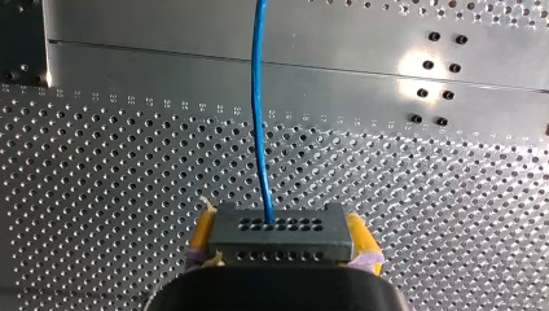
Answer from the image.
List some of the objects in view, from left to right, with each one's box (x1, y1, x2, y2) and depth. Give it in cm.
1. black metal plate: [0, 0, 48, 87], 41.7 cm
2. black screw: [4, 71, 19, 82], 43.0 cm

